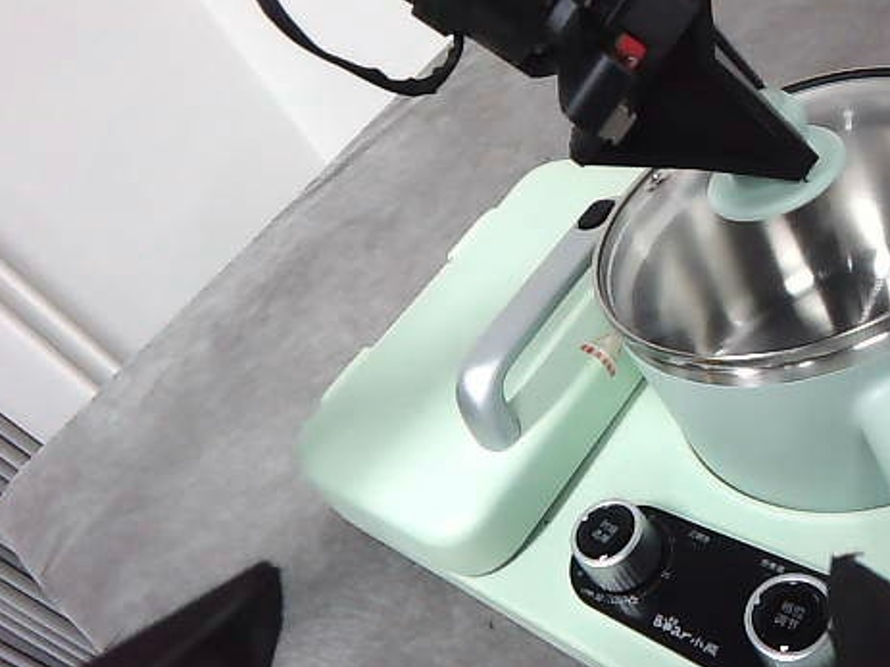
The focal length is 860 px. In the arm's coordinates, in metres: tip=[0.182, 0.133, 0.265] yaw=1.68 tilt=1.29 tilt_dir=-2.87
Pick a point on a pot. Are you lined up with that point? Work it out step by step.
Pot: at (842, 348)
Going straight down, the gripper lands: below the picture
Offset right in the picture ≈ 0.049 m
Offset up in the picture ≈ 0.135 m
Picture right, in the arm's axes = (cos(yaw), sin(yaw)) = (cos(1.68), sin(1.68)) = (-0.109, 0.994)
Picture up, in the arm's axes = (-sin(yaw), cos(yaw)) = (-0.994, -0.109)
Move = offset right × picture right + offset up × picture up = 0.049 × (-0.109, 0.994) + 0.135 × (-0.994, -0.109) = (-0.140, 0.034) m
Target = tip + move = (0.182, 0.133) + (-0.140, 0.034) = (0.042, 0.167) m
Length of the move = √((-0.140)² + 0.034²) = 0.144 m
Lined up (within 0.02 m)? 0.144 ≥ 0.02, so no
